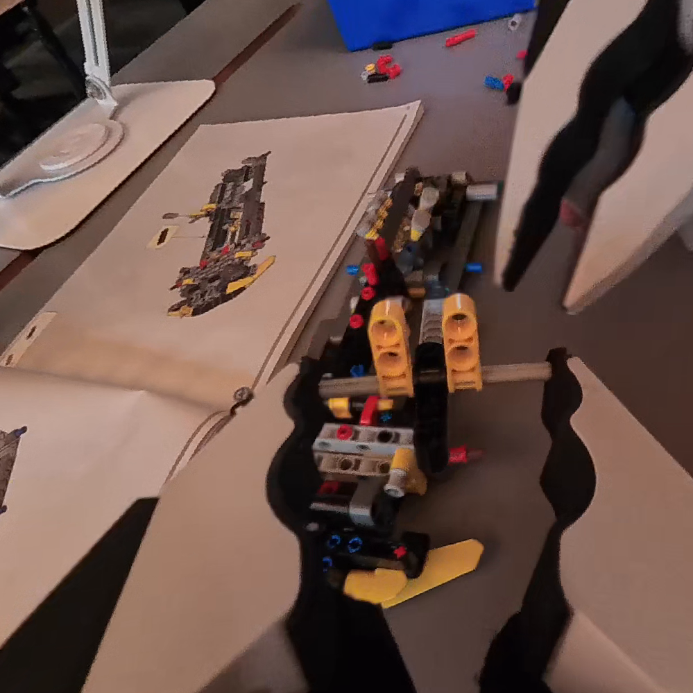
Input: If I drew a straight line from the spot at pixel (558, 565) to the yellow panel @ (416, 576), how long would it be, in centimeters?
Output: 11 centimeters
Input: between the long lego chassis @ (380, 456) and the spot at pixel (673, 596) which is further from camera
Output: the long lego chassis @ (380, 456)
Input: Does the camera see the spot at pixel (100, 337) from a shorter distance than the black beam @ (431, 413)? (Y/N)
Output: N
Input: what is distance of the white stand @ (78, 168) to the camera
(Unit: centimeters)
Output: 52 centimeters
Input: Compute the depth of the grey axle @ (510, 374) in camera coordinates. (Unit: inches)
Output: 5 inches
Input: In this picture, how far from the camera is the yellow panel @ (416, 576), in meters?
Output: 0.17 meters
